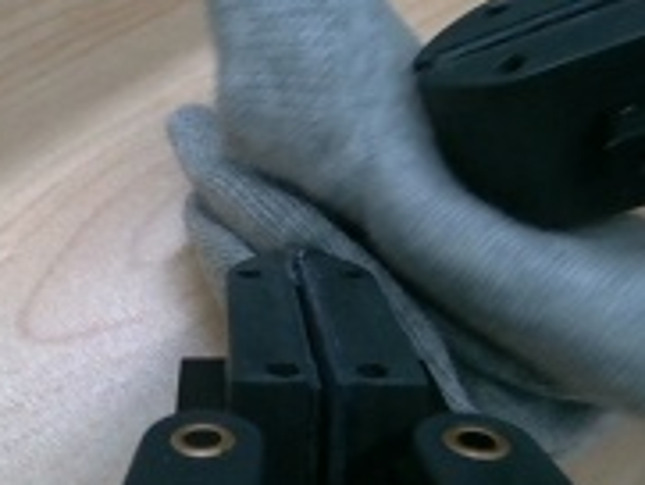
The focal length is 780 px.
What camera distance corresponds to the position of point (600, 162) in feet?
0.293

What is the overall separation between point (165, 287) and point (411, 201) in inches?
2.01

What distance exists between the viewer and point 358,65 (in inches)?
3.45

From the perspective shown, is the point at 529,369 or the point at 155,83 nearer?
the point at 529,369

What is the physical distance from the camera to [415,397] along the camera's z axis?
0.068 metres

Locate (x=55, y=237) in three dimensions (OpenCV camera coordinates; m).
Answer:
(-0.045, -0.001, 0.127)

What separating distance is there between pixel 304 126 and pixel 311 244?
0.016 meters

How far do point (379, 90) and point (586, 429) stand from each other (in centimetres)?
5.8

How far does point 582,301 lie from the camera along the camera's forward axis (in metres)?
0.089

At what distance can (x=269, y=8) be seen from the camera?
0.283 feet

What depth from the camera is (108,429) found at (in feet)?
0.360

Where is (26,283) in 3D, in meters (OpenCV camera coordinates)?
(-0.048, 0.007, 0.121)

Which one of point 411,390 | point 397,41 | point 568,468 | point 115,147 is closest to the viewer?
point 411,390

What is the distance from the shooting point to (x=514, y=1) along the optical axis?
0.323 ft

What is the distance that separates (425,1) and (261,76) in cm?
9.9

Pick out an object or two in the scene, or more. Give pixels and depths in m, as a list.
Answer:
- cloth (315,76): 0.087 m

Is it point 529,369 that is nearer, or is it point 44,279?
point 529,369

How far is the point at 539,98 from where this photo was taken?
0.282ft
